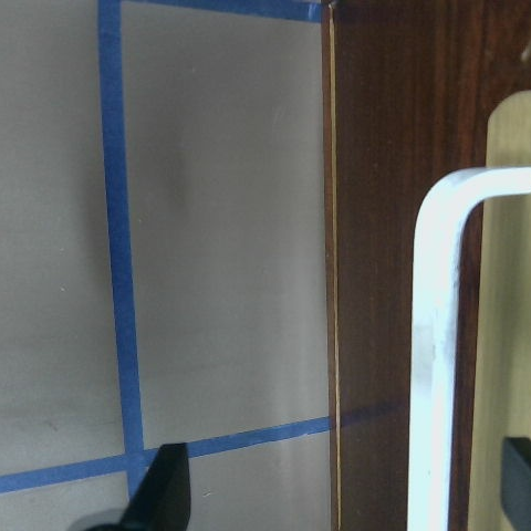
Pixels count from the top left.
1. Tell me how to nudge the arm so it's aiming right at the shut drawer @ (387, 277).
right: 0.027 meters, then up: 0.044 meters
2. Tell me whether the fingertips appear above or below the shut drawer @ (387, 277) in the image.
below
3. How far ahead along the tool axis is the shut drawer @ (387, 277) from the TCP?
0.083 meters
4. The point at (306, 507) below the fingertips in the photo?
yes
